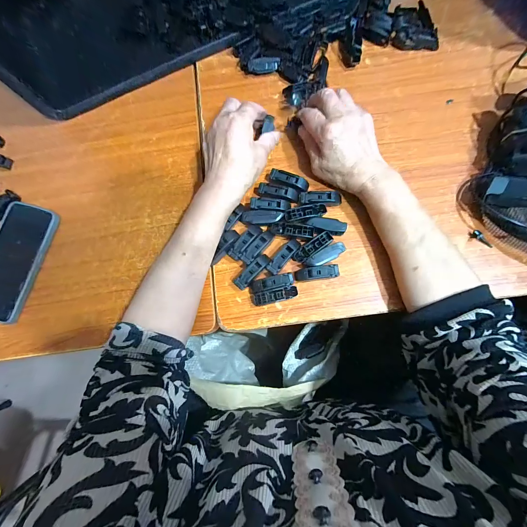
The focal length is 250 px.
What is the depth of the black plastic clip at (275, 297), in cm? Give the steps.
Opposite edges: (252, 301), (297, 291)
True size ≈ 6.0 cm
Size in the image = √((297 - 252)² + (301 - 291)²) = 46 px
Depth = focal length × true size / size in the image = 250 × 6.0 / 46 = 32.6 cm
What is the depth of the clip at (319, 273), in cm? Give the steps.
Opposite edges: (294, 275), (339, 270)
True size ≈ 5.8 cm
Size in the image = √((339 - 294)² + (275 - 270)²) = 45 px
Depth = focal length × true size / size in the image = 250 × 5.8 / 45 = 32.2 cm
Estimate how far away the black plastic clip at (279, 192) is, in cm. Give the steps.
Opposite edges: (256, 188), (298, 197)
True size ≈ 6.0 cm
Size in the image = √((298 - 256)² + (197 - 188)²) = 43 px
Depth = focal length × true size / size in the image = 250 × 6.0 / 43 = 34.9 cm
